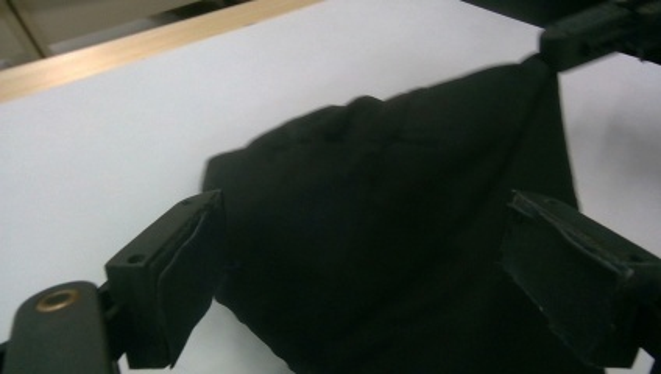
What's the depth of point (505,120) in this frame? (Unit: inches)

7.2 in

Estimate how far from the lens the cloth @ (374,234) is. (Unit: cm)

17.1 cm

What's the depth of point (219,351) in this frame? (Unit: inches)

6.2 in

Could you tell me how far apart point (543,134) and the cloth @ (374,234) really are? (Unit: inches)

4.2 in

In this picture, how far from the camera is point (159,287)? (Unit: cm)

6.4 cm

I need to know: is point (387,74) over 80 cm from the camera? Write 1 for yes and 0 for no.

0

